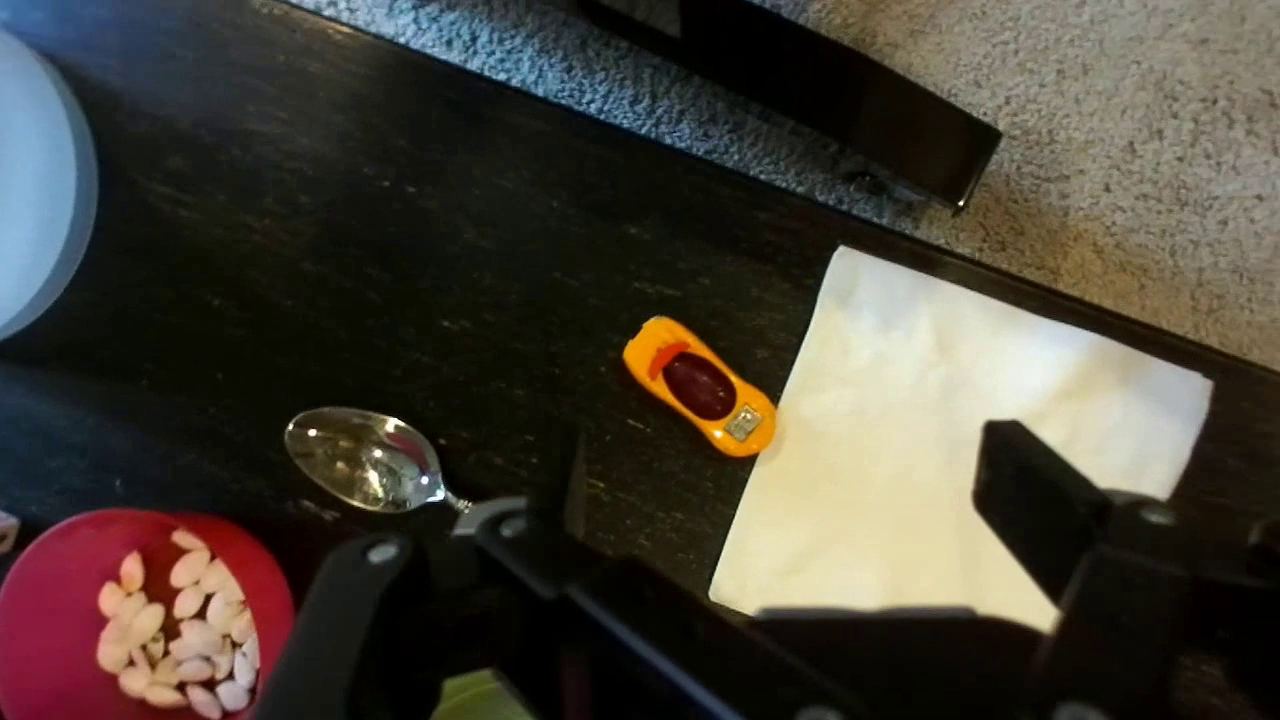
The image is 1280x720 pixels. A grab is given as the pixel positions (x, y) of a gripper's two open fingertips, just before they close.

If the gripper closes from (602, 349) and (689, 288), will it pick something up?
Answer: No

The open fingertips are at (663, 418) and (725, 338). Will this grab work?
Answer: Yes

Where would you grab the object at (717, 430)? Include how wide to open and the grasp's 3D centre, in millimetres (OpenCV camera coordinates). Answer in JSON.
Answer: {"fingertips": [[661, 430], [740, 343]], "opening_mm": 51, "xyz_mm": [24, 10, 318]}

